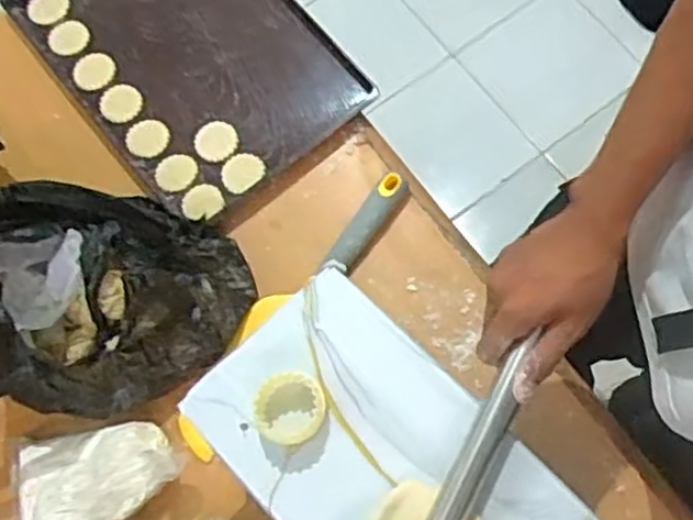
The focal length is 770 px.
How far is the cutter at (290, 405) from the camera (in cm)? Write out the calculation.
Edges: (290, 371), (290, 450)
Physical size across the line of sight ≈ 5.7 cm
Size in the image = 450 − 371 = 79 px
Depth = focal length × physical size / size in the image = 770 × 5.7 / 79 = 55.6 cm
